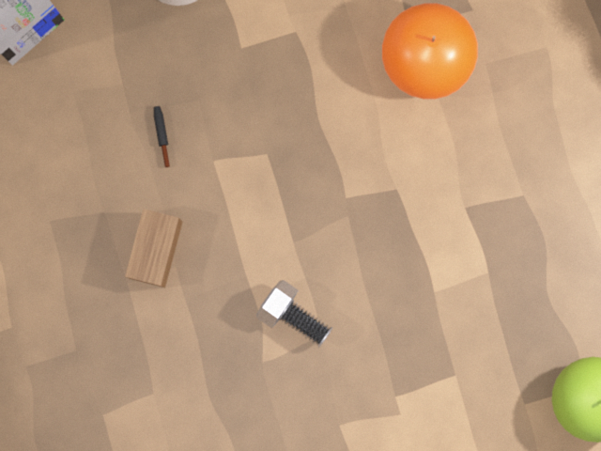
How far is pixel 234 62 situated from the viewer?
1.058 m

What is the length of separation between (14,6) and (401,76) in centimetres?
29.1

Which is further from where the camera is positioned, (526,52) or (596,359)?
(526,52)

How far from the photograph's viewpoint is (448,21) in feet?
3.257

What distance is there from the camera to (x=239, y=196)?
1.047 meters

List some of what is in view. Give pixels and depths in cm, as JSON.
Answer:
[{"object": "block", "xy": [154, 248], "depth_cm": 101.6}]

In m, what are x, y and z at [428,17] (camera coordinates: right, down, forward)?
(0.096, -0.156, 0.993)

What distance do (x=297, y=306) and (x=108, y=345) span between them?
153mm

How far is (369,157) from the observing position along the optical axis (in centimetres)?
104.7

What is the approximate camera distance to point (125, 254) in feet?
3.425

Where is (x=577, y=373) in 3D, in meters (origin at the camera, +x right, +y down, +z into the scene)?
(0.204, 0.109, 0.978)

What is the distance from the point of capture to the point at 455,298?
1034mm

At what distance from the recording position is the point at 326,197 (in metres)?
1.045

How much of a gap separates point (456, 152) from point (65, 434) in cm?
37.8

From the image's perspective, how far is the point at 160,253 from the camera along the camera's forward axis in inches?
40.00

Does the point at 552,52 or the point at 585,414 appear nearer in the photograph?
the point at 585,414

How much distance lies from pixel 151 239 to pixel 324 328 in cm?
14.9
